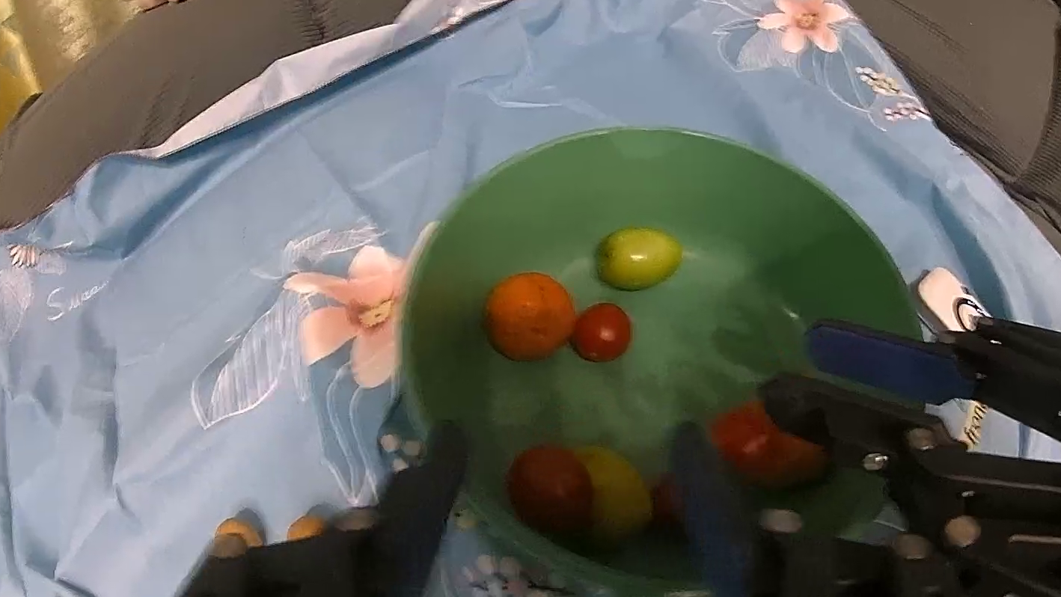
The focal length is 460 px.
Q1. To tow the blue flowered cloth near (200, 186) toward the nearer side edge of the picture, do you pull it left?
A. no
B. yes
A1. B.

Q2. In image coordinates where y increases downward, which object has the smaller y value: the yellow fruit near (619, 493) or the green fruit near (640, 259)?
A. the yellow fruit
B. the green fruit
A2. B.

